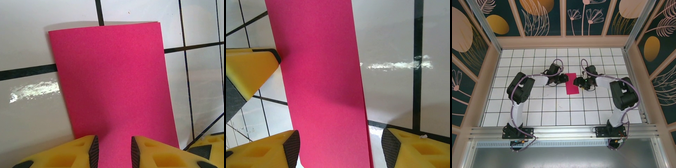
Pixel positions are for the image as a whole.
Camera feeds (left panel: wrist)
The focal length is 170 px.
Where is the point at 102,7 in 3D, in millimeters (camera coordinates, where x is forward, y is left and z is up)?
(102, 6, 48)

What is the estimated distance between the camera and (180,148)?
0.161m

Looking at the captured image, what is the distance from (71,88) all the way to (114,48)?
0.129 feet

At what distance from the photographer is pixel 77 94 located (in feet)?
0.299

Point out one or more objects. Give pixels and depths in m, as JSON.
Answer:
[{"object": "white tiled table", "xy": [29, 18], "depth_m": 0.076}]

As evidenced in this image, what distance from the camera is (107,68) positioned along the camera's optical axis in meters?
0.104

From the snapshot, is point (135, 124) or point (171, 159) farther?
point (135, 124)

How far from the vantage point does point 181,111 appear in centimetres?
16.2

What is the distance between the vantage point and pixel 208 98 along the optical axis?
0.664 ft

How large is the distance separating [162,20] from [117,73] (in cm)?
6.9

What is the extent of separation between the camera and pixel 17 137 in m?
0.073

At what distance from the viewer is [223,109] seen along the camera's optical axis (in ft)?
0.777

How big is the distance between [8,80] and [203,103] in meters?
0.195

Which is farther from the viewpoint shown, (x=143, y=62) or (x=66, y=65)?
(x=143, y=62)

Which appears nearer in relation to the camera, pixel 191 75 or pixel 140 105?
pixel 140 105

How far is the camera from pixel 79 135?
3.64 inches

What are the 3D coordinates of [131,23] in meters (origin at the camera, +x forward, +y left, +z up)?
(0.118, -0.014, 0.043)

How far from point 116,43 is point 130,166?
0.086 m
